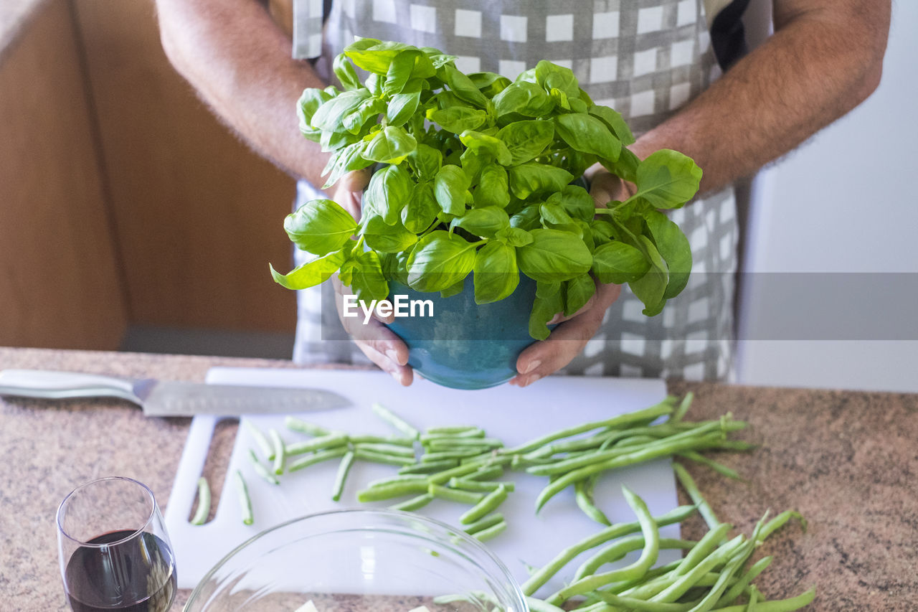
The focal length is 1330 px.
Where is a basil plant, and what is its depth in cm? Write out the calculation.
Pixel: (485, 186)
Opposite edges: (301, 130), (687, 241)
Span in the image = √((687 - 301)² + (241 - 130)²) = 402 px
True span ≈ 25.9 cm
Depth = focal length · true span / span in the image = 1330 · 25.9 / 402 = 85.7 cm
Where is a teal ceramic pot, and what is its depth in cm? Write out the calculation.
Pixel: (467, 336)
Opposite edges: (396, 333), (528, 331)
Span in the image = √((528 - 396)² + (333 - 331)²) = 132 px
True span ≈ 9.3 cm
Depth = focal length · true span / span in the image = 1330 · 9.3 / 132 = 93.7 cm
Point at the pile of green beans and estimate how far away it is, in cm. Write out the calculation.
Pixel: (668, 582)
Opposite edges: (531, 576), (815, 590)
Span in the image = √((815 - 531)² + (590 - 576)²) = 284 px
True span ≈ 21.9 cm
Depth = focal length · true span / span in the image = 1330 · 21.9 / 284 = 102.6 cm
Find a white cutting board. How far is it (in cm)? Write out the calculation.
Pixel: (419, 412)
Opposite edges: (176, 474), (665, 460)
Span in the image = √((665 - 176)² + (474 - 460)²) = 489 px
True span ≈ 42.4 cm
Depth = focal length · true span / span in the image = 1330 · 42.4 / 489 = 115.3 cm
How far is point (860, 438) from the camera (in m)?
1.19
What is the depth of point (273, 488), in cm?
114.2
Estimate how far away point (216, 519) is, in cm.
111.2
